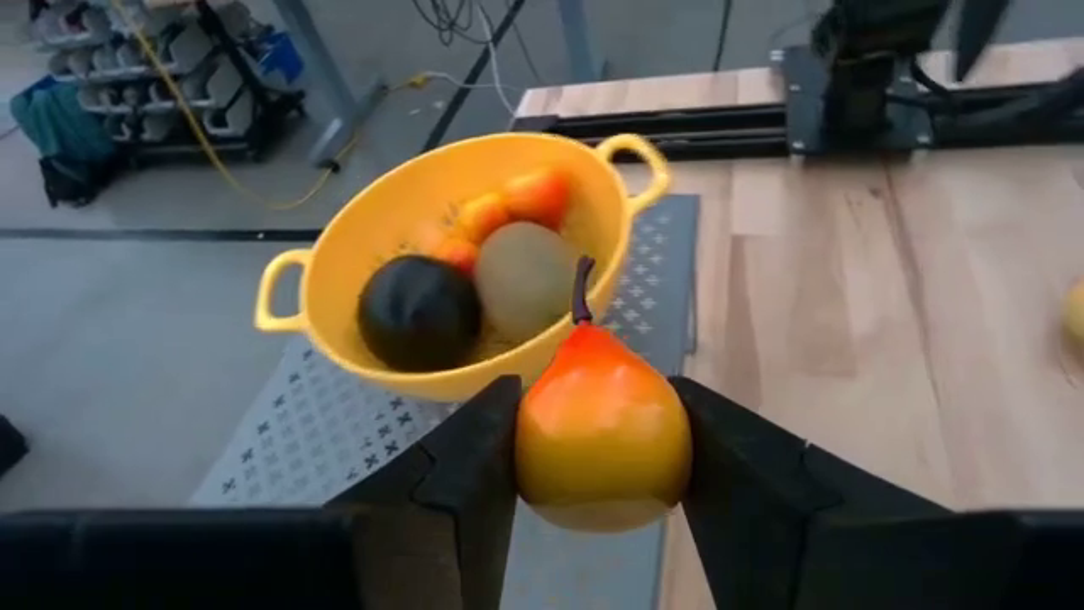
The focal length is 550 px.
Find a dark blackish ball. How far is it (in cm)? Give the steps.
Location: (419, 305)
Edge pixels: (358, 313), (480, 313)
Apparent size = 480 - 358 = 122 px
Real size ≈ 5.4 cm
Distance = focal length * real size / apparent size = 550 * 5.4 / 122 = 24.3 cm
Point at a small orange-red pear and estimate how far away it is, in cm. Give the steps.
Location: (603, 438)
Edge pixels: (541, 378), (690, 439)
Apparent size = sqrt((690 - 541)^2 + (439 - 378)^2) = 161 px
Real size ≈ 2.6 cm
Distance = focal length * real size / apparent size = 550 * 2.6 / 161 = 8.9 cm
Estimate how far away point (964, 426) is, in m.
0.359
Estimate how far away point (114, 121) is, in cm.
276.8
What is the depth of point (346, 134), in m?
2.657
